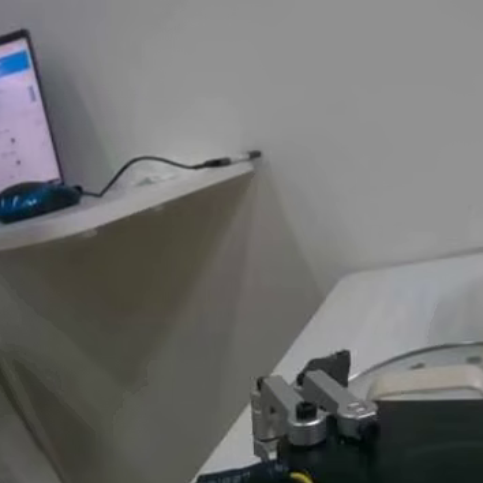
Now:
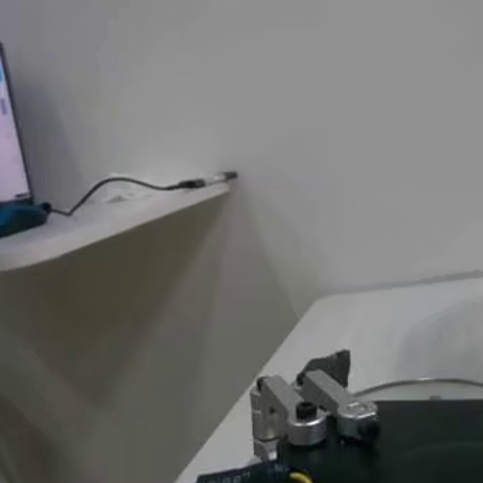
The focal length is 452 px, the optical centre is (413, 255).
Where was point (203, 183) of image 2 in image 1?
[229, 161]
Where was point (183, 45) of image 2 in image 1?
[204, 25]
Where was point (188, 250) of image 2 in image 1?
[214, 231]
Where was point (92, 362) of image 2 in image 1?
[123, 346]
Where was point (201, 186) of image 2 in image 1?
[226, 164]
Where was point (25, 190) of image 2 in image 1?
[56, 176]
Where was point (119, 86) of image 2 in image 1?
[142, 69]
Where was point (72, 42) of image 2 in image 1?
[96, 28]
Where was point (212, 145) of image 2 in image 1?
[235, 125]
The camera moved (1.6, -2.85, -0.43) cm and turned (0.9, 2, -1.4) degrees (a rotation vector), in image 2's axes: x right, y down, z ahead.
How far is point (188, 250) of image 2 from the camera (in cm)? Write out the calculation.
Match in image 1: (214, 231)
Lens distortion: small
Without the rotation = (214, 231) rotated by (-0.9, -2, 1.4) degrees = (196, 233)
Parallax in y = 233 − 250 = -17 px
Pixels from centre = 233 − 255 = -22 px
Depth = (focal length × move down − pixels from centre × move ahead) ÷ parallax = (452 × (-2.85) − (-22) × (-0.43)) ÷ (-17) = (-1288.2 − 9.46) ÷ (-17) = -1297.66 ÷ (-17) = 76.3 cm
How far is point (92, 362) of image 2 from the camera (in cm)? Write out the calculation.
Match in image 1: (123, 346)
Lens distortion: small
Without the rotation = (123, 346) rotated by (-0.9, -2, 1.4) degrees = (97, 348)
Parallax in y = 348 − 362 = -14 px
Pixels from centre = 348 − 255 = 93 px
Depth = (focal length × move down − pixels from centre × move ahead) ÷ parallax = (452 × (-2.85) − 93 × (-0.43)) ÷ (-14) = (-1288.2 − (-39.99)) ÷ (-14) = -1248.21 ÷ (-14) = 89.2 cm
